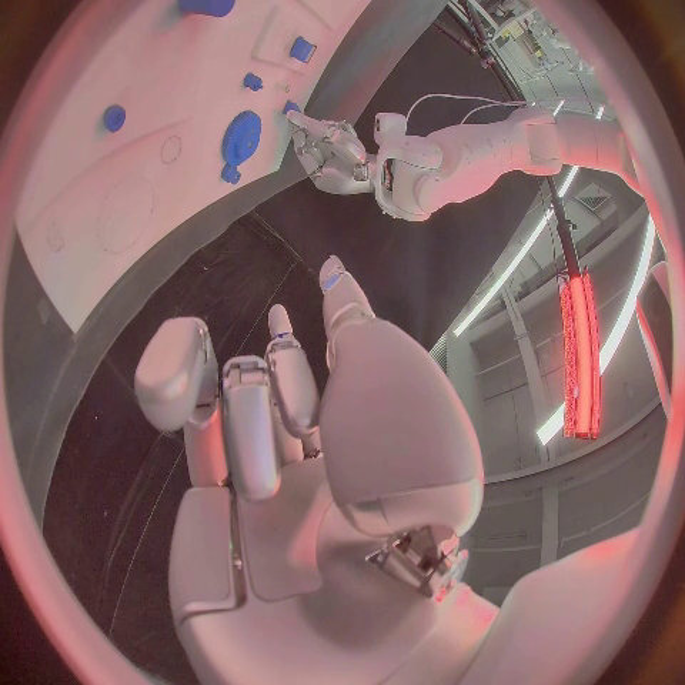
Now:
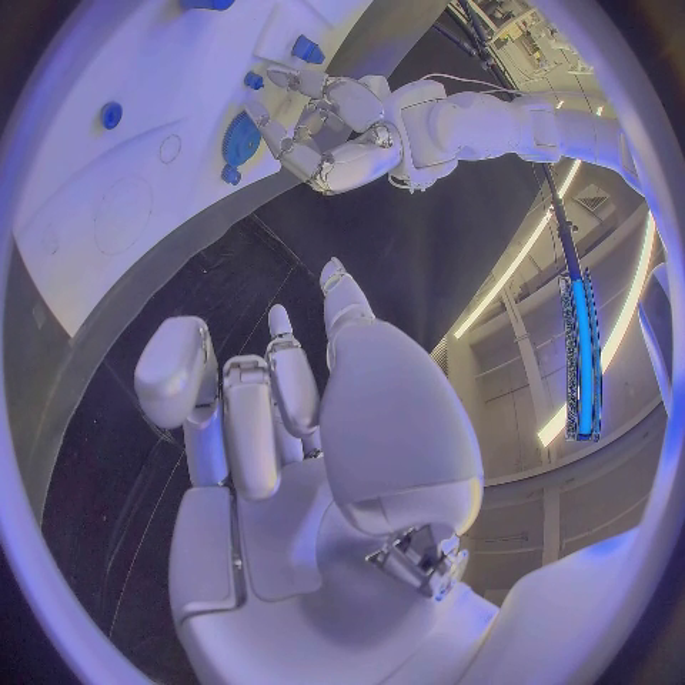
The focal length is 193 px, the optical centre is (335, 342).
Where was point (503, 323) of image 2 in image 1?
[502, 321]
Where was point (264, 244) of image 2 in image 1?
[264, 242]
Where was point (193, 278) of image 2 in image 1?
[193, 276]
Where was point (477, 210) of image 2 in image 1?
[476, 208]
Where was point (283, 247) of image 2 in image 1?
[283, 245]
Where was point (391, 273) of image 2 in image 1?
[391, 270]
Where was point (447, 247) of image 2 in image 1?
[446, 245]
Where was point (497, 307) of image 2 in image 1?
[497, 305]
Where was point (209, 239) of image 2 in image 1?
[209, 236]
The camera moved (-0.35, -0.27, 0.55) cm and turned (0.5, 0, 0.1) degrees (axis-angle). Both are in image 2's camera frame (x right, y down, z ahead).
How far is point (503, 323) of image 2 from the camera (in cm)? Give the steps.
Match in image 1: (502, 321)
Lens distortion: too large to triangulate
Depth by eye: about 223.5 cm
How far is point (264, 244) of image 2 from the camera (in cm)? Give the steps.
Match in image 1: (264, 242)
Lens distortion: too large to triangulate
Depth by eye: about 75.3 cm
